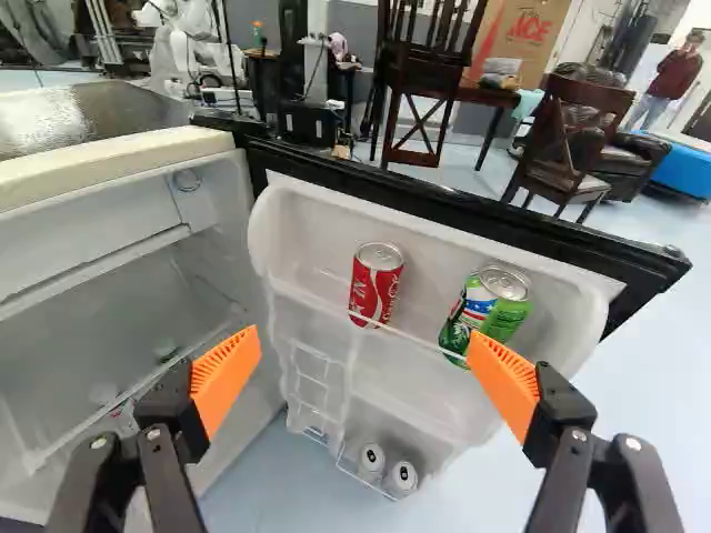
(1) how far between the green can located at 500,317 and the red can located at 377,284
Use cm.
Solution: 12.4 cm
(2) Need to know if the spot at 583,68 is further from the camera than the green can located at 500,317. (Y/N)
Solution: Y
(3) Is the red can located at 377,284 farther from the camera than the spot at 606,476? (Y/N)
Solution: Y
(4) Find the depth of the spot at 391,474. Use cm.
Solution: 57.9 cm
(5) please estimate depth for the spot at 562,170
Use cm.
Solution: 147.1 cm
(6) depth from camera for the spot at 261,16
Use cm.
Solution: 244.5 cm
